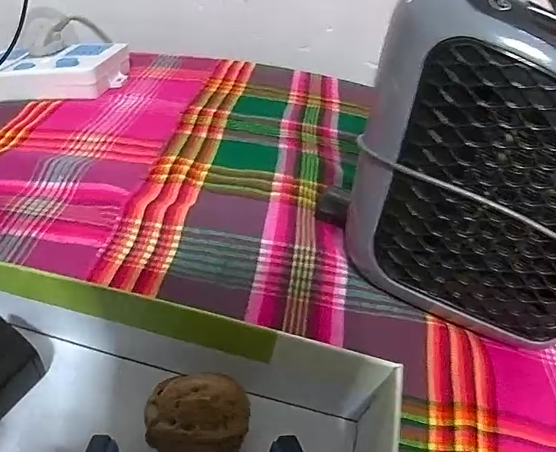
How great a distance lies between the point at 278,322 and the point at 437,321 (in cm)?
7.1

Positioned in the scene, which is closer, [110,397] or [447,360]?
[110,397]

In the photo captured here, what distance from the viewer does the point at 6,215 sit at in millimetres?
199

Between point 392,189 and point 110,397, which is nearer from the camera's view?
point 110,397

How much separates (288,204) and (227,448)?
141 millimetres

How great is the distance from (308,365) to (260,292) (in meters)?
0.06

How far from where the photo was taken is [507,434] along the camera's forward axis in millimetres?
145

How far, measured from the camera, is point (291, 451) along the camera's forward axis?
101 millimetres

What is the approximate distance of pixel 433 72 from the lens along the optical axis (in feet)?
0.43

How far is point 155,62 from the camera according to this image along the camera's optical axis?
0.39 meters

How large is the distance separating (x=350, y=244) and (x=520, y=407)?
0.10 m

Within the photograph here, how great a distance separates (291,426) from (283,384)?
0.01m

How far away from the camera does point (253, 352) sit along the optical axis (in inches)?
5.07

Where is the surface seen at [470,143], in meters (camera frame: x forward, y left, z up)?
(0.138, -0.064, 0.030)

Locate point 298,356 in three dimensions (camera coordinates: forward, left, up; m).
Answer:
(0.126, -0.006, -0.037)

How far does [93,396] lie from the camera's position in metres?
0.13

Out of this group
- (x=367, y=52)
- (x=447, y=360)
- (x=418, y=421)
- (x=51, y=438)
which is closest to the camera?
(x=51, y=438)

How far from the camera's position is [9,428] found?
115 millimetres

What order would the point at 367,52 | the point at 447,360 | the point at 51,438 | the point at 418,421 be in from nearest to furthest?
the point at 51,438 < the point at 418,421 < the point at 447,360 < the point at 367,52

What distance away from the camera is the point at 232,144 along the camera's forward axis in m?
0.28

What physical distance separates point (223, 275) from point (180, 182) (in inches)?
2.81

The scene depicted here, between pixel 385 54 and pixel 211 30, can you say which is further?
pixel 211 30

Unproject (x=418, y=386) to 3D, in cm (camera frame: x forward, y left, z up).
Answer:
(15.7, -5.6, -5.7)
